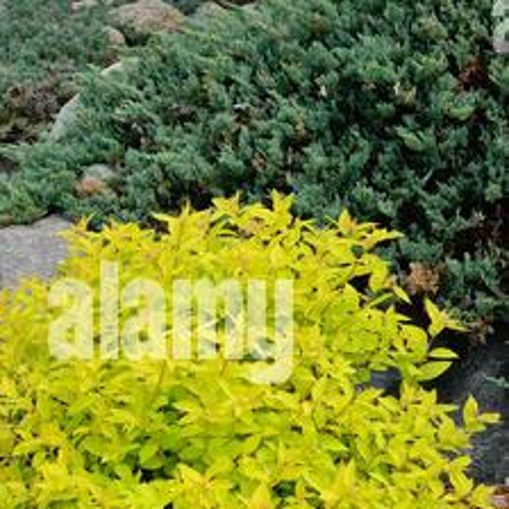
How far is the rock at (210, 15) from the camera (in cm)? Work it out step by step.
Endpoints: (190, 20), (224, 6)
Actual size ≈ 16.4 cm
Apparent size = √((224 − 190)² + (20 − 6)²) = 37 px
Focal length ≈ 1350 px
Depth = focal length × actual size ÷ apparent size = 1350 × 16.4 ÷ 37 = 598.4 cm
